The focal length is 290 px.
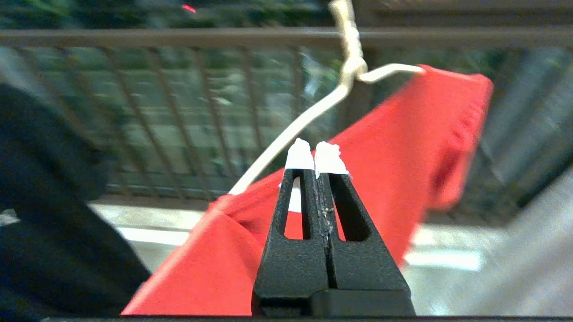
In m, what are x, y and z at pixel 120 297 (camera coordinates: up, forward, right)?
(-0.359, 0.761, -0.451)

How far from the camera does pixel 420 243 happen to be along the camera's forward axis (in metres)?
1.130

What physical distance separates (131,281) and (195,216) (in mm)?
529

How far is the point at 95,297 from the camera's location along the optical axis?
720mm

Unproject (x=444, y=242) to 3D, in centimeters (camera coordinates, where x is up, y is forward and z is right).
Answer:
(-31.0, 112.5, 60.6)

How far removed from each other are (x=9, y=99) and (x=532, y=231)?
99.8 centimetres

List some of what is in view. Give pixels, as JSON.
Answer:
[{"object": "hanger", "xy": [291, 130]}]

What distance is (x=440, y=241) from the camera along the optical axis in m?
1.124

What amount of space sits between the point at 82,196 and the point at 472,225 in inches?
51.73

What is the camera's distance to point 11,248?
545 millimetres

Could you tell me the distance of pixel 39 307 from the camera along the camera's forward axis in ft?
1.984

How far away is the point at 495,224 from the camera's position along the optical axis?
114.7cm

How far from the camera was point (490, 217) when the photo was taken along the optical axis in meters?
1.140

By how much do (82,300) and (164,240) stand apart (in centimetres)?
84.8

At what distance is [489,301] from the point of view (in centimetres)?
62.9
